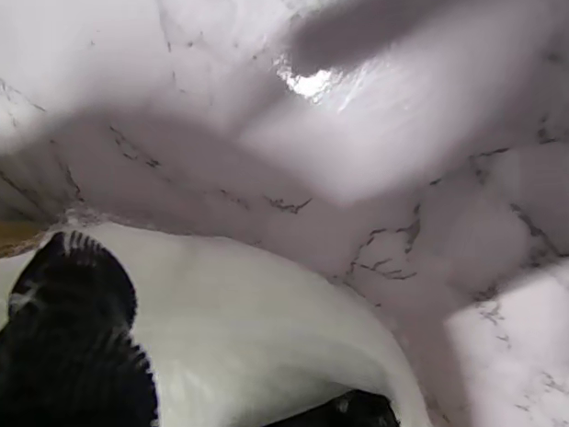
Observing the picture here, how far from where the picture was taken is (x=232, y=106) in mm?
171

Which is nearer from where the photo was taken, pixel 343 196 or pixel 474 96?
pixel 474 96

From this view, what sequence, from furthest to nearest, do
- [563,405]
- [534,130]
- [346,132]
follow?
[563,405], [346,132], [534,130]

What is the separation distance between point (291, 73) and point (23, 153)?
0.430 feet

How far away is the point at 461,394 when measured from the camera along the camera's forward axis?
206 millimetres

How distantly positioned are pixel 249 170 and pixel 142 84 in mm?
46

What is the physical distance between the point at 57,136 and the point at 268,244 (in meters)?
0.094

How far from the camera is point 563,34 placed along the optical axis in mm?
124

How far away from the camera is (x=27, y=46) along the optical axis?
0.189 meters

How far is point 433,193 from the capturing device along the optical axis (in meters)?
0.161

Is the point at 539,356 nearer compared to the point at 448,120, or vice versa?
the point at 448,120

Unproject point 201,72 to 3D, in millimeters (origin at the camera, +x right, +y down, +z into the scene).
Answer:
(-26, -45, 169)

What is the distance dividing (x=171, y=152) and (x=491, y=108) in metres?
0.112

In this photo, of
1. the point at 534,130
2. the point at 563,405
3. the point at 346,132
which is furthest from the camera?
the point at 563,405

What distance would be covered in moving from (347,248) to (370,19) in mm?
80

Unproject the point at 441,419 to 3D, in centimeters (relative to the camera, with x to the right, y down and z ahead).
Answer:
(7.3, 9.5, 22.0)

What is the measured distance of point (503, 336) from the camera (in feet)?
0.594

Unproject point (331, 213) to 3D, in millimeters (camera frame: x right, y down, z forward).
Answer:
(17, 1, 180)

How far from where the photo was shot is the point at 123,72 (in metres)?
0.180

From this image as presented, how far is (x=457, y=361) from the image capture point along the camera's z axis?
0.645 ft

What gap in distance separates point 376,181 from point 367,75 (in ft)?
0.115

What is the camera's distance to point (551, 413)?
0.194 m

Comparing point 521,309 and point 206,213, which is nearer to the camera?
point 521,309
